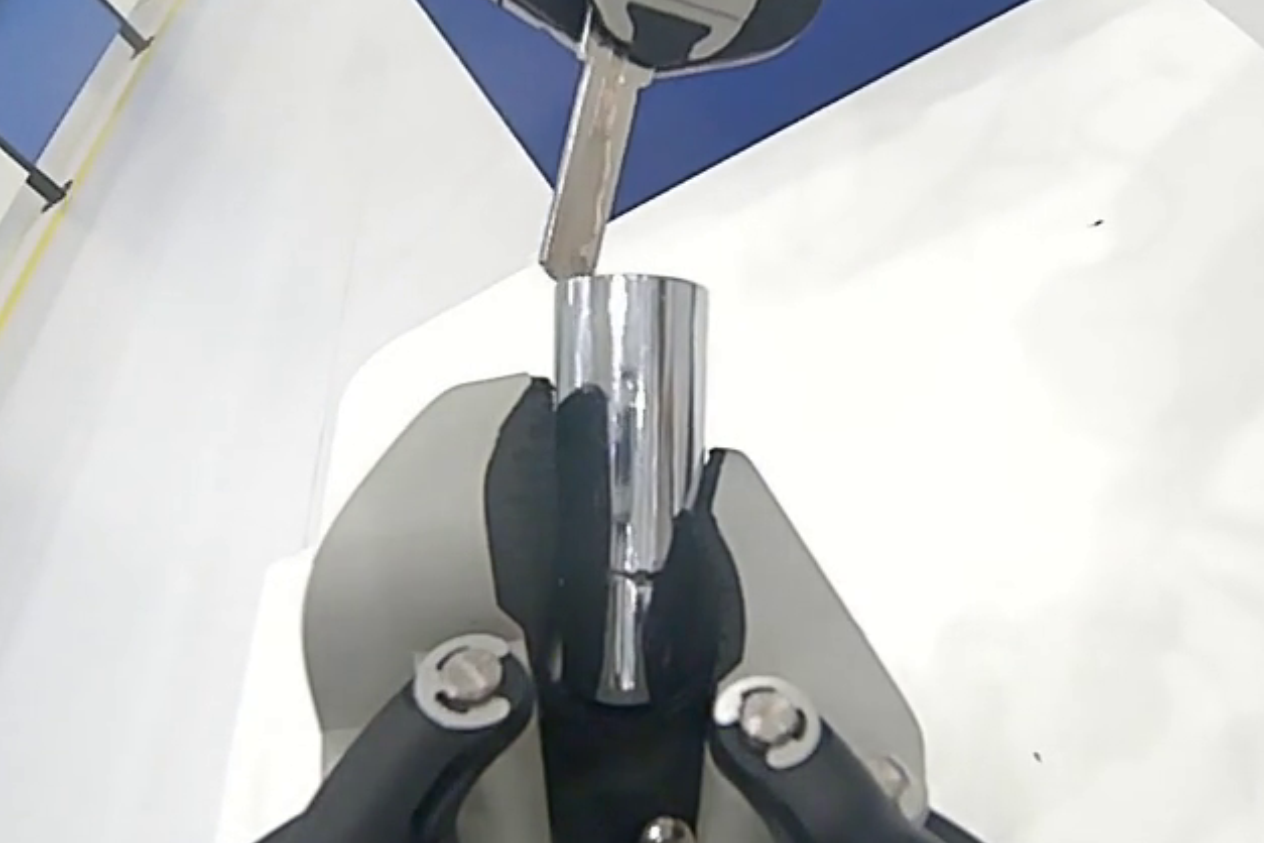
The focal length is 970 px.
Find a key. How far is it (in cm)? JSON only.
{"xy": [595, 178], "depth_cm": 12.2}
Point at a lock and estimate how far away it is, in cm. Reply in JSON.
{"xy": [625, 400], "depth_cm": 11.4}
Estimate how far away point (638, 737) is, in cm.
10.7
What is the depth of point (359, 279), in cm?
218.0
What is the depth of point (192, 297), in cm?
263.3
